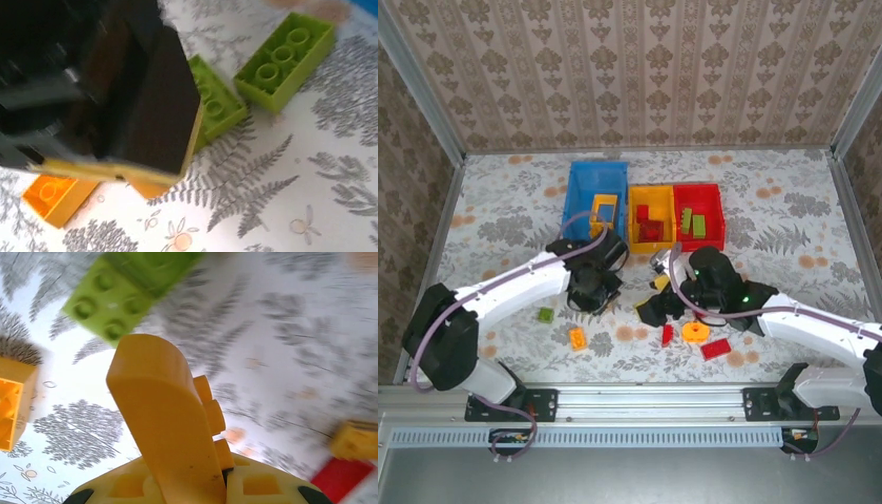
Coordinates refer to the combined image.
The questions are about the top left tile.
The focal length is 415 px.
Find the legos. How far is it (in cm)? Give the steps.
Location: (284, 62)
Edges: (251, 101), (319, 20)
Size in the image = √((319 − 251)² + (101 − 20)²) = 106 px
Actual size ≈ 6.7 cm
Depth = focal length × actual size / size in the image = 415 × 6.7 / 106 = 26.2 cm
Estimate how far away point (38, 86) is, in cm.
9.9
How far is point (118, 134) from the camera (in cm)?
12.7
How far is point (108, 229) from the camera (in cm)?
27.6
